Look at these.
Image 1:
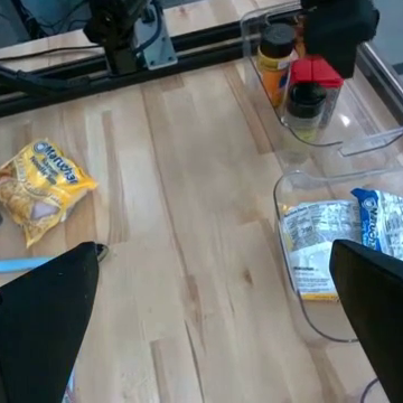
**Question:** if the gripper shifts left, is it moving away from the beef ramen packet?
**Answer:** no

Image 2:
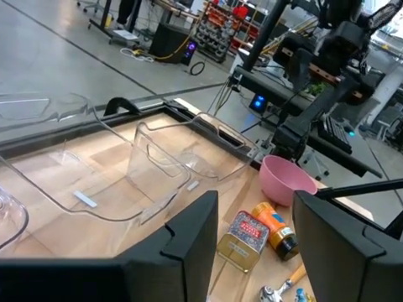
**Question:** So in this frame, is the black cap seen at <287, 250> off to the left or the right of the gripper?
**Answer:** right

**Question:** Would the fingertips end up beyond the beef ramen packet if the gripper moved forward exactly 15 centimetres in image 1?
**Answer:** no

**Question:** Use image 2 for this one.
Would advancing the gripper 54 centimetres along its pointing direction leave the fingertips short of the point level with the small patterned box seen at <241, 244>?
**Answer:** no

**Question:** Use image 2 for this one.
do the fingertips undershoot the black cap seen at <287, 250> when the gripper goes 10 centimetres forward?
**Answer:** yes

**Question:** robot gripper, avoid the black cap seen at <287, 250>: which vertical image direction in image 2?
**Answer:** up

